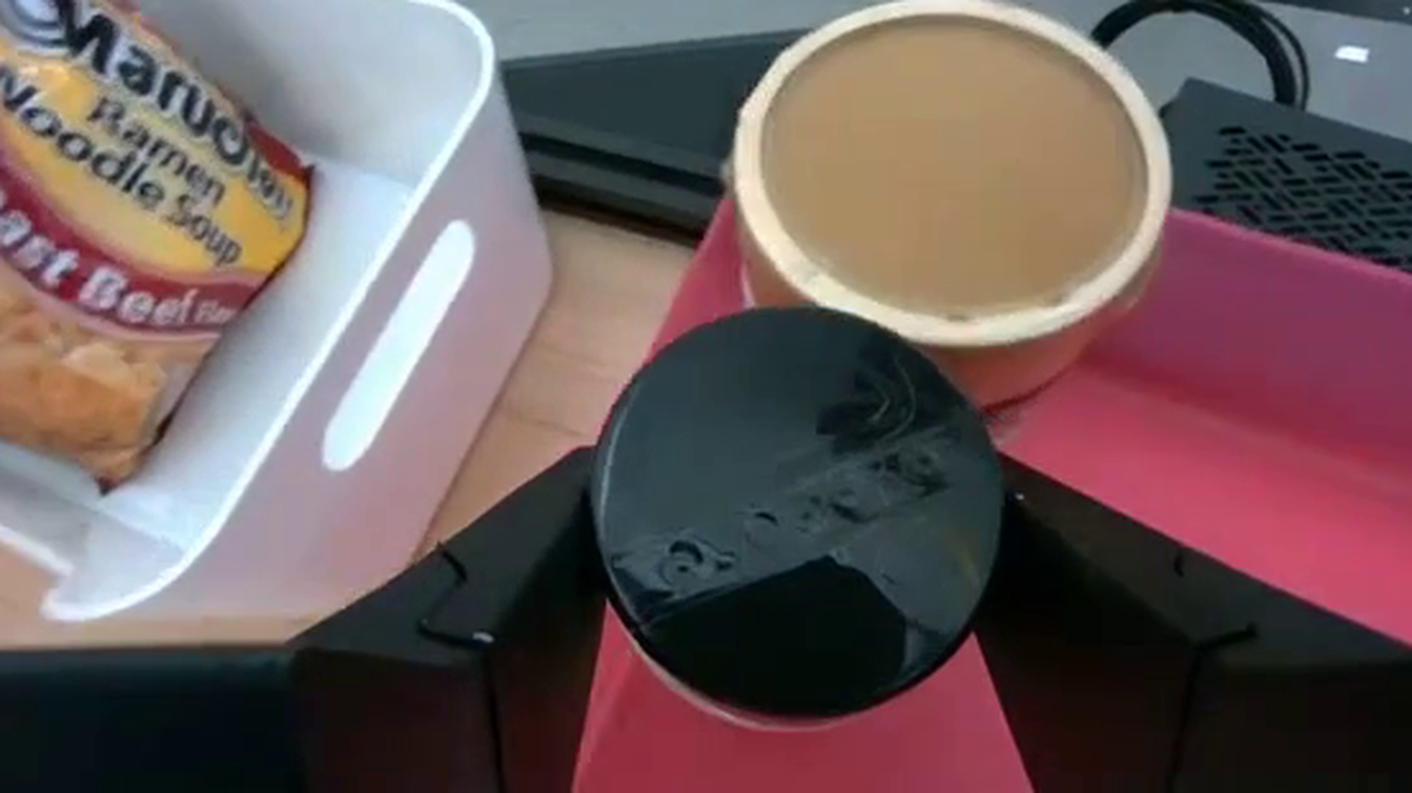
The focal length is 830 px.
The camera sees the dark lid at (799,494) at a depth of eighty-five millimetres.
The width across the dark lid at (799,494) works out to forty-two millimetres.
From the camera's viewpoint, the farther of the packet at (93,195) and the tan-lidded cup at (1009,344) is the packet.
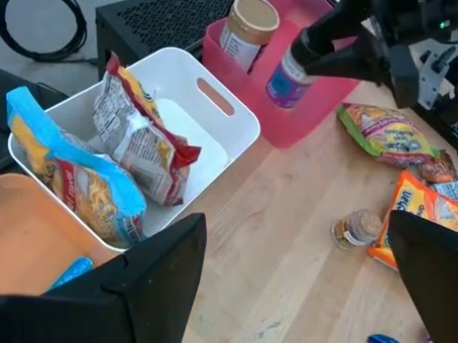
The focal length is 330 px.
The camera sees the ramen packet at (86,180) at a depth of two hundred twenty-eight millimetres.
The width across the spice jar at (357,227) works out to forty-three millimetres.
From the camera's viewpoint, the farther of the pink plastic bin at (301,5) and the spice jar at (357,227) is the pink plastic bin.
